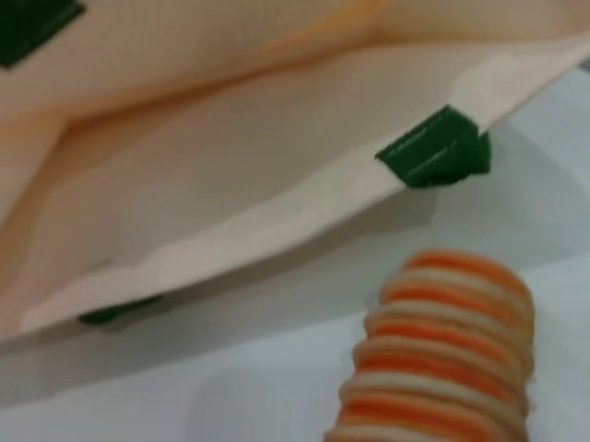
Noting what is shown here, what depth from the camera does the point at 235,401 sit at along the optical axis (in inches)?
9.63

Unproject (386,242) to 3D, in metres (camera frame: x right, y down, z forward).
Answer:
(0.044, 0.011, 0.288)

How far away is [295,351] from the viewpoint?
0.249 metres

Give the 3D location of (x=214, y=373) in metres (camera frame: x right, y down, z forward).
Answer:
(-0.039, 0.068, 0.253)

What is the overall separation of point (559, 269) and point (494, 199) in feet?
0.160

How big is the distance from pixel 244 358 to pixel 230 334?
16 millimetres

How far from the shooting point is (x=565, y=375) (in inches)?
9.01

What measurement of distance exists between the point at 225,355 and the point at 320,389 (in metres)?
0.046

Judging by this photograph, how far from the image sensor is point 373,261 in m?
0.281

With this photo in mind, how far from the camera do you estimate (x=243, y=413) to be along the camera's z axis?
0.240 metres

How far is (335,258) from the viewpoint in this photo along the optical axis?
285mm

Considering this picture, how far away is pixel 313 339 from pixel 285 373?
0.020m

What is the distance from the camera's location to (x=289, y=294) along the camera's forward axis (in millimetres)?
270

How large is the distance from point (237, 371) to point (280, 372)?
20mm

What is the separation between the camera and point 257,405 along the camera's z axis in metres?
0.241

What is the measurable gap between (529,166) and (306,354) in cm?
15.6

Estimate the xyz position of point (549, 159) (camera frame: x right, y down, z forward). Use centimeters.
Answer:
(13.1, -3.3, 29.7)

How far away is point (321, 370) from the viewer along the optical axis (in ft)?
0.791
